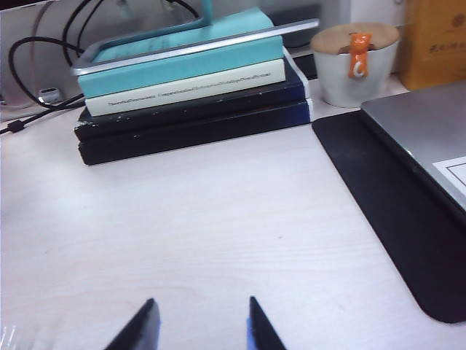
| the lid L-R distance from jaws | 0.116 metres to the right. |
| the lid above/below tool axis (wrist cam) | 0.009 metres up. |
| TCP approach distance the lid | 0.367 metres. |
